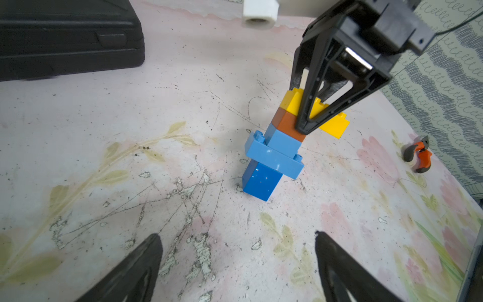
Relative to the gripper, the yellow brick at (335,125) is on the right.
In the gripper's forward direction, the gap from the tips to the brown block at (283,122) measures 101 mm.
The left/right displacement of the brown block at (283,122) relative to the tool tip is 45 mm right.
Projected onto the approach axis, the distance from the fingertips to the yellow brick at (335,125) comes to 102 mm.
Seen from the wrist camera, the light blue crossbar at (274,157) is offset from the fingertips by 39 mm right.
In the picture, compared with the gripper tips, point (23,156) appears higher.
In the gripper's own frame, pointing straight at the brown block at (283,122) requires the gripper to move up.
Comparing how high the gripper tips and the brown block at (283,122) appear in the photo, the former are lower.
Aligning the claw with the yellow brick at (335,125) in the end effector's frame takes 100 mm right and 28 mm up.
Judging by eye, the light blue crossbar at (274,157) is 183 mm from the camera.
